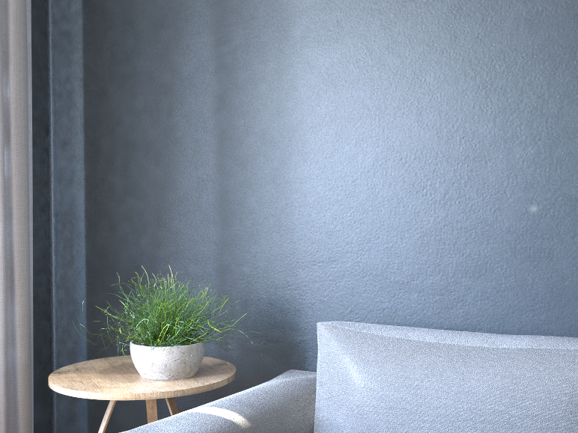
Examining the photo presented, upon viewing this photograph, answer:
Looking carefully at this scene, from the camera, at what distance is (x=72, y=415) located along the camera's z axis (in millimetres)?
2801

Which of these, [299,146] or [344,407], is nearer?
[344,407]

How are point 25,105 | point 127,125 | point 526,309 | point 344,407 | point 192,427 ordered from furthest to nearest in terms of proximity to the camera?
point 127,125, point 25,105, point 526,309, point 344,407, point 192,427

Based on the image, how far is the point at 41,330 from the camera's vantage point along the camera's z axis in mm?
2799

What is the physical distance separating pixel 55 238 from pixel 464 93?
71.0 inches

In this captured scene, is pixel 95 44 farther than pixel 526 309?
Yes

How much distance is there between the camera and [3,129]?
7.83ft

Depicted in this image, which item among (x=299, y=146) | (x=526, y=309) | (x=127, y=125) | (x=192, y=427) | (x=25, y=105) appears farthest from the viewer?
(x=127, y=125)

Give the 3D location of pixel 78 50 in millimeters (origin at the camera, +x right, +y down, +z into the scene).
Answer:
(-881, -694, 2802)

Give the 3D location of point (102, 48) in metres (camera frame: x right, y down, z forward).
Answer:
(-0.76, -0.68, 2.74)

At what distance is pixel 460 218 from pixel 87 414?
1755 mm

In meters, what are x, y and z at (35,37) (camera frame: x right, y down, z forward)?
(-1.06, -0.75, 2.81)

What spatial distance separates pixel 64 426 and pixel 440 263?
5.90 ft

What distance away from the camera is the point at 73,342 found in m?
2.80

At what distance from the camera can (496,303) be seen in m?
1.99

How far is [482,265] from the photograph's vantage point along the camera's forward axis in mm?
2011

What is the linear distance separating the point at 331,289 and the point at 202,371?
0.51 meters

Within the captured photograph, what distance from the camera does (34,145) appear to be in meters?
2.79

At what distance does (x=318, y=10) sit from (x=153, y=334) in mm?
1207

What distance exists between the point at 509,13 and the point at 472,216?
61 cm

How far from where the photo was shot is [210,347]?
2.47 m

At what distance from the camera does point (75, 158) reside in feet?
9.20
